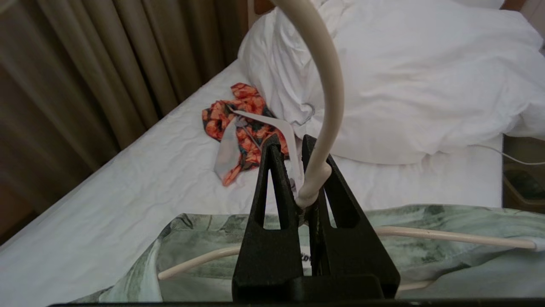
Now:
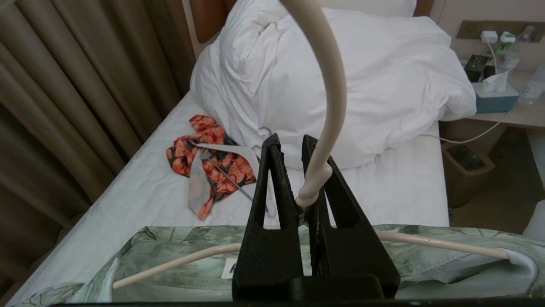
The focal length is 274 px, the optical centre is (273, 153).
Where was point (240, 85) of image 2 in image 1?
[291, 54]
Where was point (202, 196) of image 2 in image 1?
[229, 162]
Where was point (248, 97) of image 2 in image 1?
[297, 68]
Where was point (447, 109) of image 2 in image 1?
[520, 121]
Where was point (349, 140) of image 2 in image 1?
[400, 133]
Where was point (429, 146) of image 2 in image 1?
[488, 159]
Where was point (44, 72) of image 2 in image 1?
[103, 17]
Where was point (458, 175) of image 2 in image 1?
[514, 202]
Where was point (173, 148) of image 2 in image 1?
[209, 110]
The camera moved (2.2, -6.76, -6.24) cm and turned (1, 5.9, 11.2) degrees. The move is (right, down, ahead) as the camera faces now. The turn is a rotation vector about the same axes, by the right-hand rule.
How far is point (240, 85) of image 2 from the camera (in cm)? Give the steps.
In image 1: (291, 54)
Lens distortion: small
Corrected for the turn = (291, 54) rotated by (-1, -5.9, -11.2) degrees = (244, 60)
Parallax in y = 60 − 85 = -25 px
Pixels from centre = 60 − 153 = -93 px
Depth = (focal length × move down − pixels from centre × move ahead) / parallax = (274 × (-6.76) − (-93) × (-6.24)) / (-25) = (-1852.24 − 580.32) / (-25) = -2432.56 / (-25) = 97.3 cm
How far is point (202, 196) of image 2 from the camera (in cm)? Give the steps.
In image 1: (229, 162)
Lens distortion: small
Corrected for the turn = (229, 162) rotated by (-1, -5.9, -11.2) degrees = (203, 178)
Parallax in y = 178 − 196 = -18 px
Pixels from centre = 178 − 153 = 25 px
Depth = (focal length × move down − pixels from centre × move ahead) / parallax = (274 × (-6.76) − 25 × (-6.24)) / (-18) = (-1852.24 − (-156)) / (-18) = -1696.24 / (-18) = 94.2 cm
